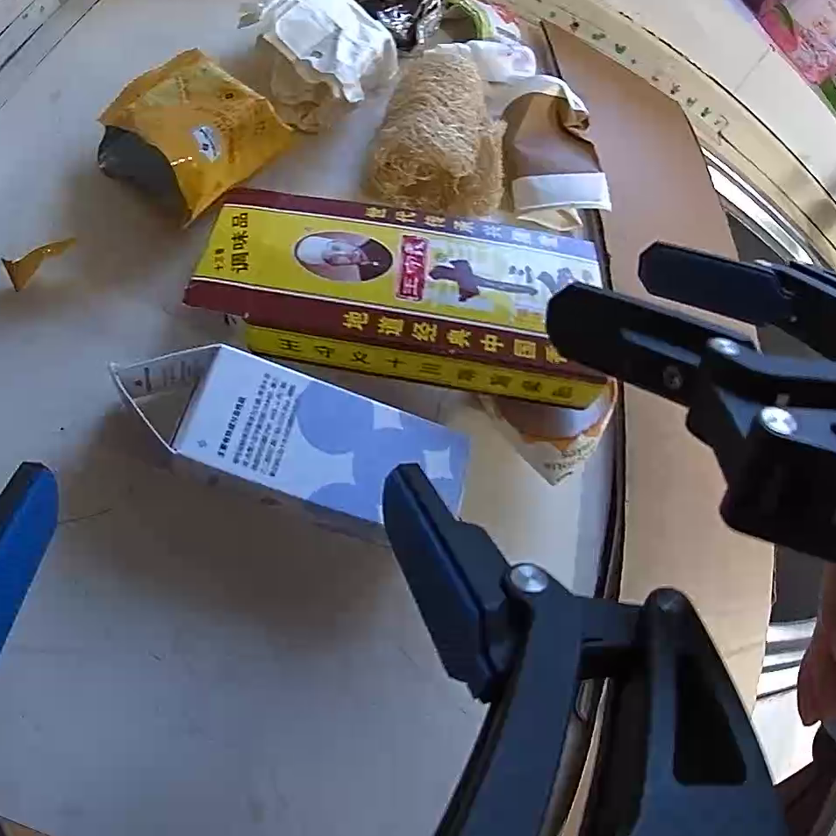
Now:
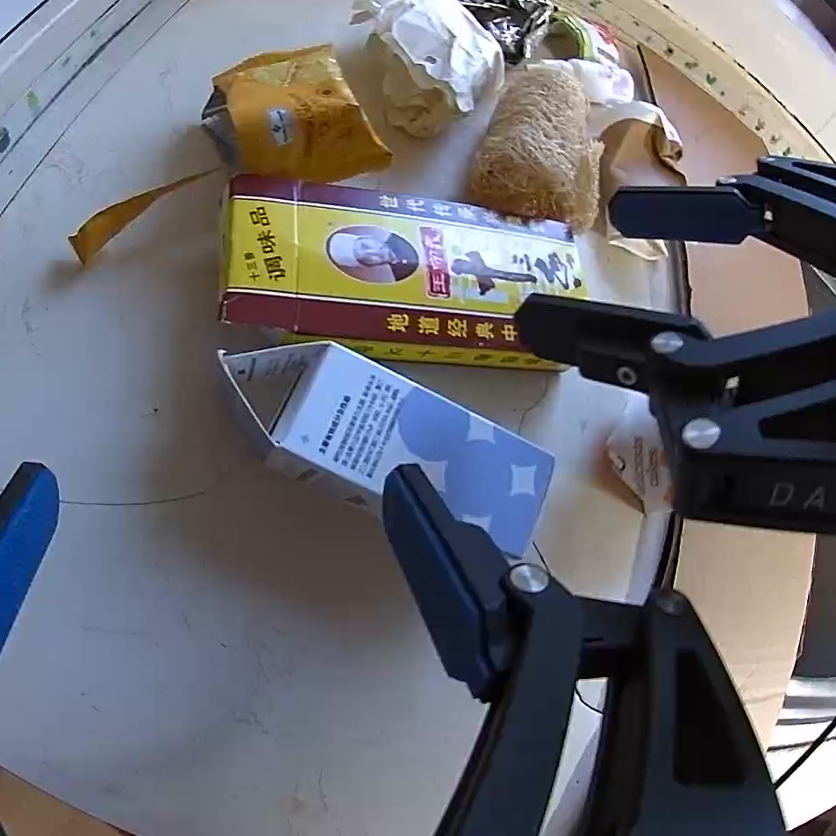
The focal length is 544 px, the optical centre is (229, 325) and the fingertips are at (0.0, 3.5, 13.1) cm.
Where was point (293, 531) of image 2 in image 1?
[208, 537]
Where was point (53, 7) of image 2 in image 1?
out of view
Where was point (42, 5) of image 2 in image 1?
out of view
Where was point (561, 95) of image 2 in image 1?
[456, 78]
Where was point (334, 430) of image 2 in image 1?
[231, 432]
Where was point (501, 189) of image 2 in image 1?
[400, 180]
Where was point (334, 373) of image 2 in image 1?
[226, 375]
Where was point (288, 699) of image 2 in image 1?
[229, 704]
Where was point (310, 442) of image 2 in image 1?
[208, 446]
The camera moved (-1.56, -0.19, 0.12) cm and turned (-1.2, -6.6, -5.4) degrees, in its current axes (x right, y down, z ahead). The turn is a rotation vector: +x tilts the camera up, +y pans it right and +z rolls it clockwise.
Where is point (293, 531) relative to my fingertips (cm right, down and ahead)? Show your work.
In image 1: (208, 537)
Lens distortion: too large to triangulate
Estimated depth ≈ 17.7 cm
Right of the camera ≈ 2.2 cm
Down from the camera ≈ 7.1 cm
Offset = (right, down, depth) - fingertips = (2.2, 7.1, 17.7) - (0.0, 3.5, 13.1) = (2.2, 3.6, 4.6) cm
Would the fingertips close on that exact spot? no
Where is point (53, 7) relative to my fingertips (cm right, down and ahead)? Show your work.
In image 1: out of view, so can't triangulate
Estimated depth ≈ 23.0 cm
Right of the camera ≈ -8.9 cm
Down from the camera ≈ -16.1 cm
Offset = (right, down, depth) - fingertips = (-8.9, -16.1, 23.0) - (0.0, 3.5, 13.1) = (-8.9, -19.6, 9.9) cm
Would the fingertips close on that exact spot? no
